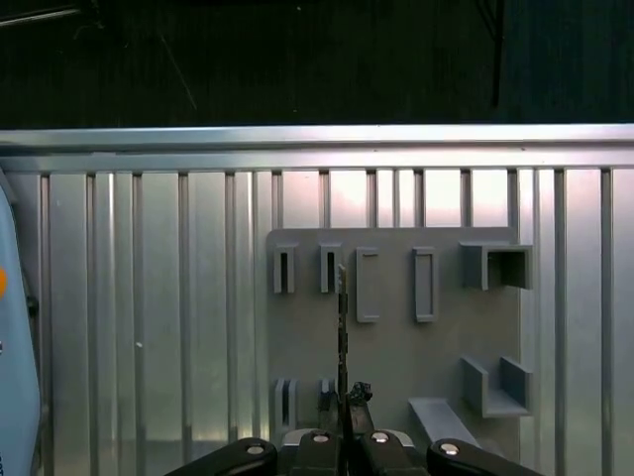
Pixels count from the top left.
Operator: Of pixel (222, 40) and the grey tray at pixel (396, 358), which is a longer way from the camera?
Robot: pixel (222, 40)
Operator: What's the depth of pixel (185, 325) in this frame, in cm? Leave out the unit.
Robot: 33.0
Operator: Check the photo: how much farther is pixel (612, 63) than pixel (166, 225), in cm? Leave out the unit.
Robot: 79.2
Operator: Depth of pixel (198, 315) from the viewer, in cm? Leave out the unit.
Robot: 33.0
Operator: Who's closer to the camera, pixel (538, 39) or pixel (625, 363)?
Robot: pixel (625, 363)
Operator: Based on this photo, what's the distance between the grey tray at pixel (396, 358) and pixel (222, 40), in cm? Leave out the unit.
Robot: 109.0
